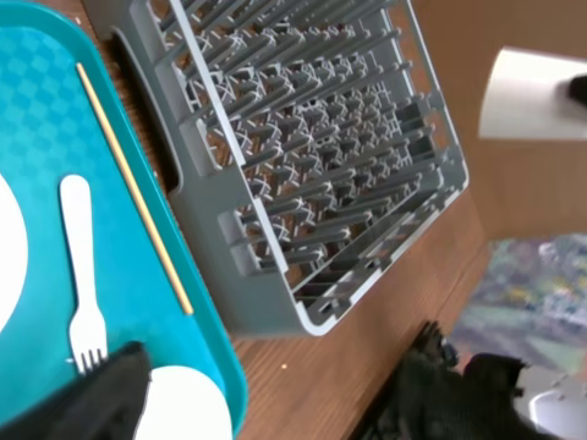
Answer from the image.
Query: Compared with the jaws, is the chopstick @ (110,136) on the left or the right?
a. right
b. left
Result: b. left
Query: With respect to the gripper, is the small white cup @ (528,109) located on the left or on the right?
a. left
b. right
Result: b. right
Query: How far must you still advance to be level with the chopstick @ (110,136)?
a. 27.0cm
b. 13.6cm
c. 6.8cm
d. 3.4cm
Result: a. 27.0cm
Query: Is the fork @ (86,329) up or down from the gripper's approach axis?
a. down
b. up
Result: a. down
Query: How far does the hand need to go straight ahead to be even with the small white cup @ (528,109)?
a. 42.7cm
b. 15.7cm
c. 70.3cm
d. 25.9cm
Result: d. 25.9cm
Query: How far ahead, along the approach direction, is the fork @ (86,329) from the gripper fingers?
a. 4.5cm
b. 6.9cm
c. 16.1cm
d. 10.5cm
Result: c. 16.1cm
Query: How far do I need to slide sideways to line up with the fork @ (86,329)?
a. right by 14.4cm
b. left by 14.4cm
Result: b. left by 14.4cm
